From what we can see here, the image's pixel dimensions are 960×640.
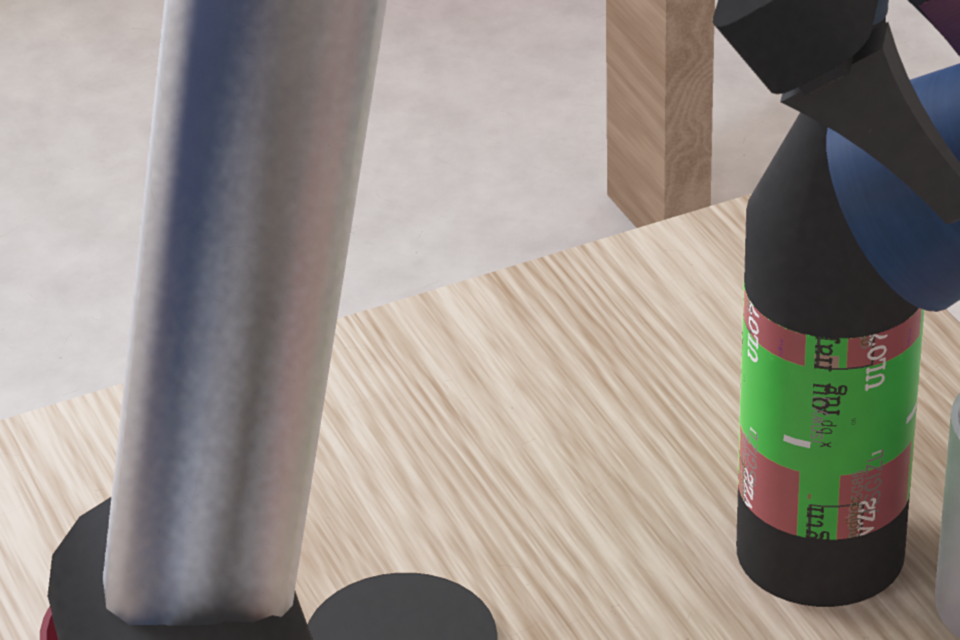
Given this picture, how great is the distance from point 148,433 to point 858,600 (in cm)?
45.0

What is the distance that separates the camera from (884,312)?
115.6 cm

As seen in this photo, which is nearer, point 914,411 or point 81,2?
point 914,411

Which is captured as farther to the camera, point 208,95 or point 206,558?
point 206,558

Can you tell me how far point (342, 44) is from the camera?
82.4cm

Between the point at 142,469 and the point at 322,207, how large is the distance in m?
0.117

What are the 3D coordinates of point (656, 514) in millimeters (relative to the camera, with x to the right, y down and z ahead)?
(81, 90, 1304)

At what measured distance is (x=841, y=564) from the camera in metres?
1.236

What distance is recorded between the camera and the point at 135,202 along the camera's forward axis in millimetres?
2860

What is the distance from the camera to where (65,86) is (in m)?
3.038

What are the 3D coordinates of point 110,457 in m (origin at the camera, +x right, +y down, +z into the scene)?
(-0.176, 0.065, 1.349)

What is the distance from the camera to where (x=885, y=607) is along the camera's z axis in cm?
124.9

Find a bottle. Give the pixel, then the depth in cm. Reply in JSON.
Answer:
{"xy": [821, 391], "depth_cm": 117.8}

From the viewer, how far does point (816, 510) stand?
1.217 m

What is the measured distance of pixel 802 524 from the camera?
122.4 cm

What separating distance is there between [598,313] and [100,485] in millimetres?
268

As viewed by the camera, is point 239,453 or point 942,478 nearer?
point 239,453

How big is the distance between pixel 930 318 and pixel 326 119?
64.0 cm
